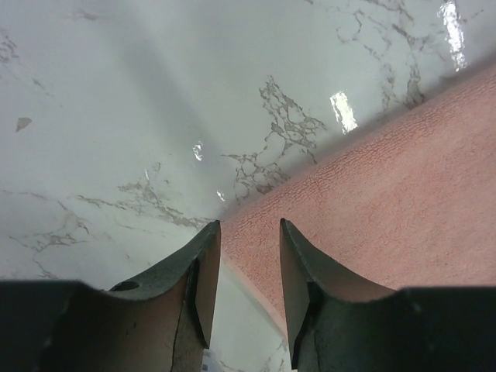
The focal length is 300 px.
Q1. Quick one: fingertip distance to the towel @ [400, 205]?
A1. 0.119 m, roughly.

